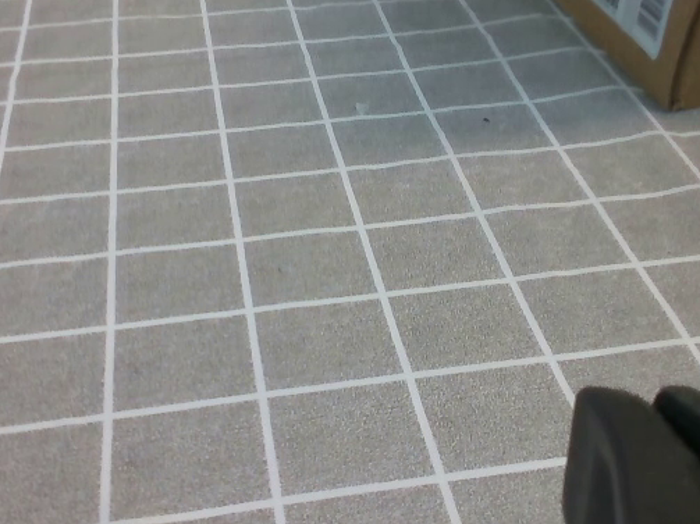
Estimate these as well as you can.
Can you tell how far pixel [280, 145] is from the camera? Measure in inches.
15.0 in.
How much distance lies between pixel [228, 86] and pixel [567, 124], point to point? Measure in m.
0.163 m.
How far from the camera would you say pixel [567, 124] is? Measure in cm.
39.6 cm.
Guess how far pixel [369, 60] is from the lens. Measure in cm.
43.8 cm.
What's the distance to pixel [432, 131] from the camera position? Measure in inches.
15.4 in.
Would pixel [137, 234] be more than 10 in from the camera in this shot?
Yes.
